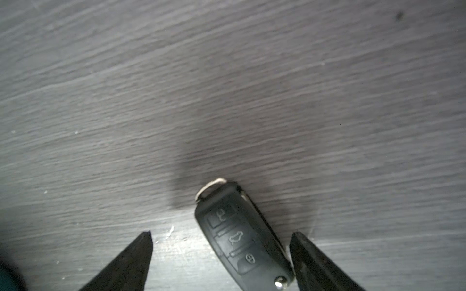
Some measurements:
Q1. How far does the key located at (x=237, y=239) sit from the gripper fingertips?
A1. 8 mm

